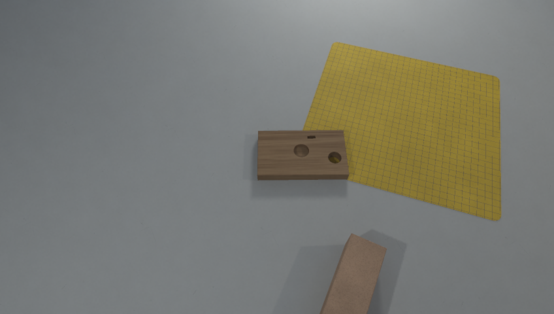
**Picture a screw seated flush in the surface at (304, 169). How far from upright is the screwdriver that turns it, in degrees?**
roughly 0 degrees

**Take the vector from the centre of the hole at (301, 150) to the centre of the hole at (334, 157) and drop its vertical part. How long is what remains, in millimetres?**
roughly 47 millimetres

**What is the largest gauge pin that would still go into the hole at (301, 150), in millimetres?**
roughly 22 millimetres

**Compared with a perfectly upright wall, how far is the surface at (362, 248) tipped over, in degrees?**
roughly 90 degrees

